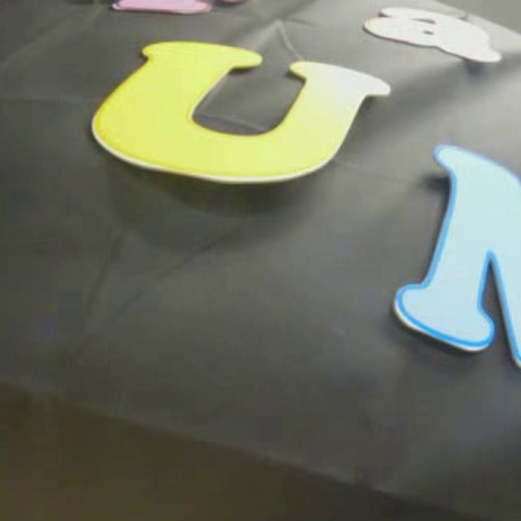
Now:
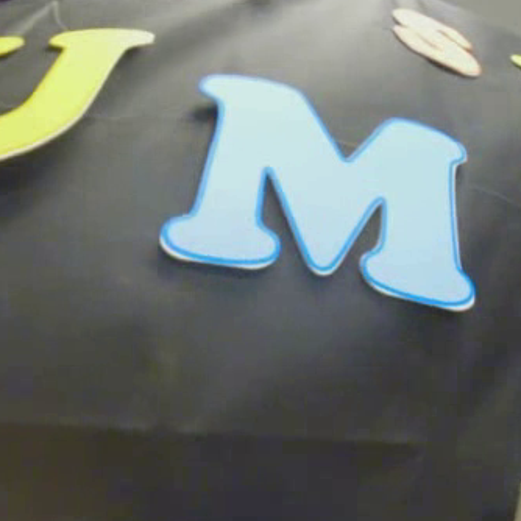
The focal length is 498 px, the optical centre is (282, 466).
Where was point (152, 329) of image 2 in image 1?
[371, 386]
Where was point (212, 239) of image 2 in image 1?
[439, 313]
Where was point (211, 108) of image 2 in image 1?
[443, 179]
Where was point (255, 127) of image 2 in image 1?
[481, 208]
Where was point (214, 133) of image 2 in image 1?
[447, 206]
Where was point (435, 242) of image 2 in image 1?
out of view
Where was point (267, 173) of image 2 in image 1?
[490, 258]
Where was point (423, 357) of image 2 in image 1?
out of view
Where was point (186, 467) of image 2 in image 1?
[371, 520]
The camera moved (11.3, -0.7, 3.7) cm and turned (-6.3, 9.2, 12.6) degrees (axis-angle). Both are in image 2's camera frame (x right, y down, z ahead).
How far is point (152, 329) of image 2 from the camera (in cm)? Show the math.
Match in image 1: (371, 386)
Lens distortion: too large to triangulate
Estimated depth ≈ 46.9 cm
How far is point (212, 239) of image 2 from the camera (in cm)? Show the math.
Match in image 1: (439, 313)
Lens distortion: too large to triangulate
Estimated depth ≈ 47.3 cm
